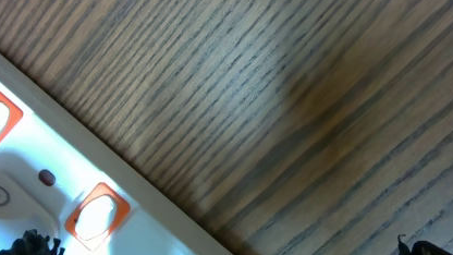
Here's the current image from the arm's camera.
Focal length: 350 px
Operator: In an unaltered print of this photo, which half, left or right, should you tell a friend to check for the orange-framed switch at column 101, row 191? Format: JSON
Robot: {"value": "left"}
Operator: After the wrist spins the camera 360 degrees about its viewing axis, where does the orange-framed switch appear, right or left? Format: JSON
Robot: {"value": "left"}
